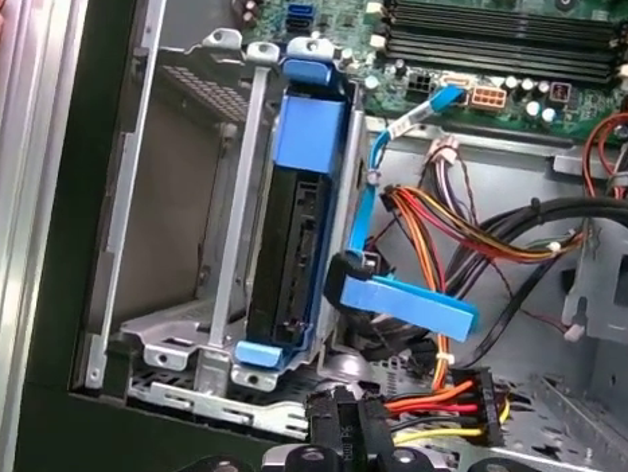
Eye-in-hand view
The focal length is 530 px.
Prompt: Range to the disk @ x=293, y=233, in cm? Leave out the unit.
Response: 20.0

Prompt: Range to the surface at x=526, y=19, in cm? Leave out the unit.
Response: 31.3

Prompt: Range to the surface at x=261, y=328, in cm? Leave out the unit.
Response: 20.0

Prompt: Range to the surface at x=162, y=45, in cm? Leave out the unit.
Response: 19.9

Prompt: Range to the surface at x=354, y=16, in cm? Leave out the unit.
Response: 33.2

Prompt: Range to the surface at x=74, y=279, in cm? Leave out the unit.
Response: 19.0

